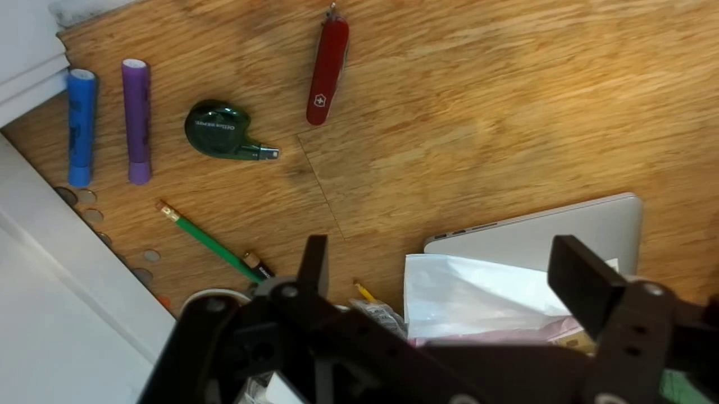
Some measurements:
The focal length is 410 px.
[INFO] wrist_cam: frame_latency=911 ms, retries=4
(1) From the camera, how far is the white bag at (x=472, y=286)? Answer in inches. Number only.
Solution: 17.7
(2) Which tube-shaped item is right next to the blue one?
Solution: The purple tube is next to the blue one.
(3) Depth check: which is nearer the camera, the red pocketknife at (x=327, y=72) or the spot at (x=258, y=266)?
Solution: red pocketknife
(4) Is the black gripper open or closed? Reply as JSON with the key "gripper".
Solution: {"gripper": "open"}
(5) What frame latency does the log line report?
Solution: The log line reports a frame latency of 911 ms.
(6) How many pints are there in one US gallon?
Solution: Eight pints
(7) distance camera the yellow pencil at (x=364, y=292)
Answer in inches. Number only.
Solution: 19.5
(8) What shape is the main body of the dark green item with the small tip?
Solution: Its main body is rounded, almost like a disc.
